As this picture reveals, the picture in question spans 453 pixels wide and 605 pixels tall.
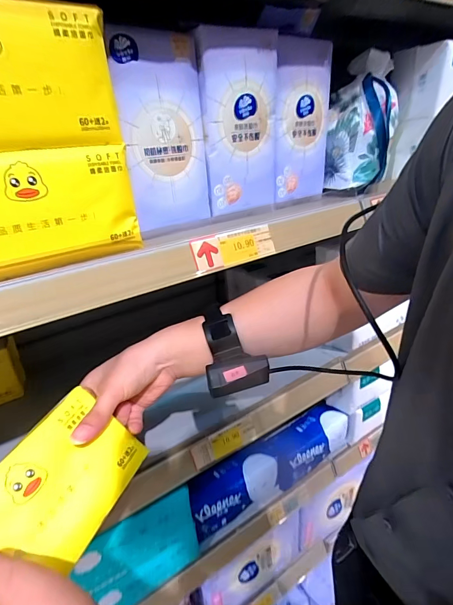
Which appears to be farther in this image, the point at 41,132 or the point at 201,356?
the point at 201,356

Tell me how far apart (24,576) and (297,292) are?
34.2 cm

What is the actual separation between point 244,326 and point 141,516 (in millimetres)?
317

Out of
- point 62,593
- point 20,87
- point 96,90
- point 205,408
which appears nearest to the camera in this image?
point 62,593

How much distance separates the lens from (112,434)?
36.1 centimetres

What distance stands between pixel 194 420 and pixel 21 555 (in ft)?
1.041

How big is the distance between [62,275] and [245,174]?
0.270m

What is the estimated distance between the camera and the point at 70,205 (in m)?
0.330

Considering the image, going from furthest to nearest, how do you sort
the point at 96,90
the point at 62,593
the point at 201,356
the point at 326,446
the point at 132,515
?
the point at 326,446, the point at 132,515, the point at 201,356, the point at 96,90, the point at 62,593

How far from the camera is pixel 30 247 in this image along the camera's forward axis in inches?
12.55

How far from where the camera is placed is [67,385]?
29.19 inches

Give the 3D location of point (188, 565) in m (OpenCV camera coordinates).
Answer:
(-0.067, 0.466, 0.592)

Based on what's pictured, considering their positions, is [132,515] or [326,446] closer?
[132,515]

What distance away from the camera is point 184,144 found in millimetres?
415

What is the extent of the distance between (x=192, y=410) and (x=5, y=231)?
39.0cm

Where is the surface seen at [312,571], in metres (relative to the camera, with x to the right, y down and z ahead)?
(0.225, 0.708, 0.886)

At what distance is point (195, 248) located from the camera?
1.342 ft

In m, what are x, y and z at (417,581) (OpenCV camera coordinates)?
(0.154, 0.227, 0.274)

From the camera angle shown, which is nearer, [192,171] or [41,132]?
[41,132]

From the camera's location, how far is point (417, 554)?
276 millimetres

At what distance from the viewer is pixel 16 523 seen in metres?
0.265

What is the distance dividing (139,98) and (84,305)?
0.216m

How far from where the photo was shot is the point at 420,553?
27.2 cm
